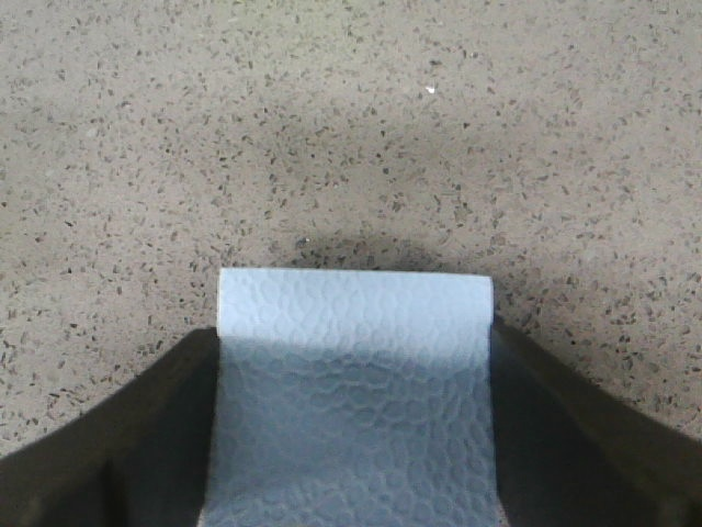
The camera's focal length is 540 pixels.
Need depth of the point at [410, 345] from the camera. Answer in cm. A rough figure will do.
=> 11 centimeters.
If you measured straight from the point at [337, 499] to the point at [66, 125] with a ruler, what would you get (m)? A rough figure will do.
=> 0.16 meters.
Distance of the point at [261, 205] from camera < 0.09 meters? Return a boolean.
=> False
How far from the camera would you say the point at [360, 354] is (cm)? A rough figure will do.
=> 11 centimeters.
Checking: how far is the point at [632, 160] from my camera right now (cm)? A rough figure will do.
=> 18 centimeters.
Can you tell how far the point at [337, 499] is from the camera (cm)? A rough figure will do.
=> 10 centimeters.
